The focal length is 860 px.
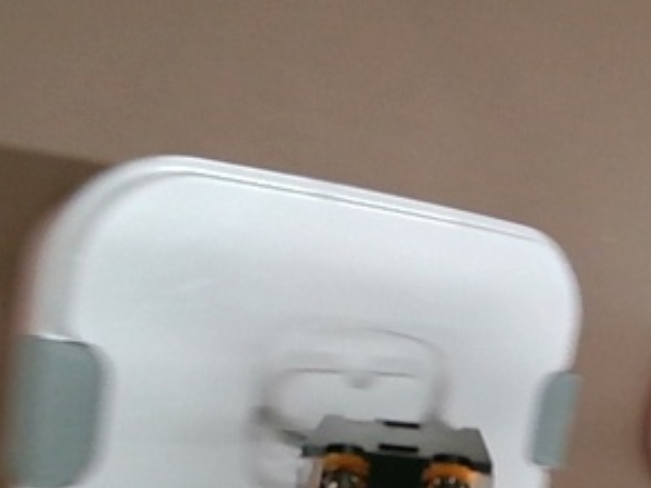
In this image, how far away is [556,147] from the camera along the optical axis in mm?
725

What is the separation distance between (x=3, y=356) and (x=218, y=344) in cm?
16.9

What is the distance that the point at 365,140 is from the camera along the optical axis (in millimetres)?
629

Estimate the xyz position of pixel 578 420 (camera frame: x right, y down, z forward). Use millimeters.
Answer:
(238, 165, 777)

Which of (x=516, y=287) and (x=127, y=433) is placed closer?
(x=127, y=433)

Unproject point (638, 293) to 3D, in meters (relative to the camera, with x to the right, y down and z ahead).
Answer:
(0.301, 0.047, 0.801)

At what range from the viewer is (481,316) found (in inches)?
19.71

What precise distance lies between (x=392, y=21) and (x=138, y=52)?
185 millimetres

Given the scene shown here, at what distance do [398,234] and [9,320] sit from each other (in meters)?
0.232

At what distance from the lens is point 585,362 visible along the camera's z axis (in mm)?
774

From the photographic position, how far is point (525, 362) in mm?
523

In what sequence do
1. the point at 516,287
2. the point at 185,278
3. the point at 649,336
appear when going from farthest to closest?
the point at 649,336 > the point at 516,287 > the point at 185,278

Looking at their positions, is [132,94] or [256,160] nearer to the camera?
[132,94]

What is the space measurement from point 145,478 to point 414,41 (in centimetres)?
37.9

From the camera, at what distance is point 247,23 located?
0.576 metres

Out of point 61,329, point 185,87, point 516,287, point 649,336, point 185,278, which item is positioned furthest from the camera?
point 649,336

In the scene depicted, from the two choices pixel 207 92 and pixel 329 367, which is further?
pixel 207 92

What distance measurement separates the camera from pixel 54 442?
375mm

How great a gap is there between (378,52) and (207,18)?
12.7 cm

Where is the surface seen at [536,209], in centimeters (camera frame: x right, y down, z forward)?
(17.8, -2.9, 72.0)

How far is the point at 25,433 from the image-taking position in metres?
0.372

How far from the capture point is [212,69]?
0.566 metres

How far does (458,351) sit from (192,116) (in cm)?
22.2
